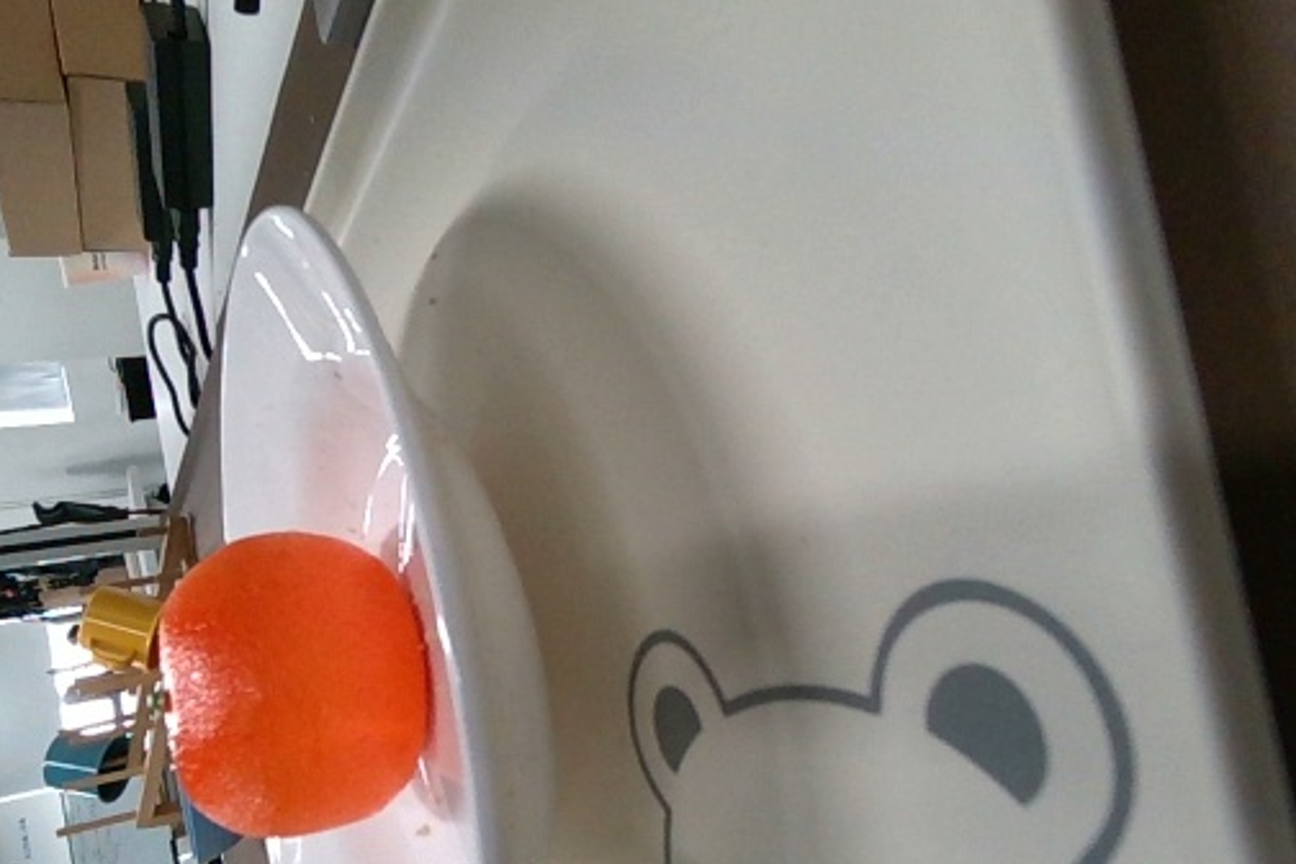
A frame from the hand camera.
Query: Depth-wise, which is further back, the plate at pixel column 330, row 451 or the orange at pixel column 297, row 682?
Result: The plate.
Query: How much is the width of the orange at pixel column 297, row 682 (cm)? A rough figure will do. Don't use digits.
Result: Five centimetres.
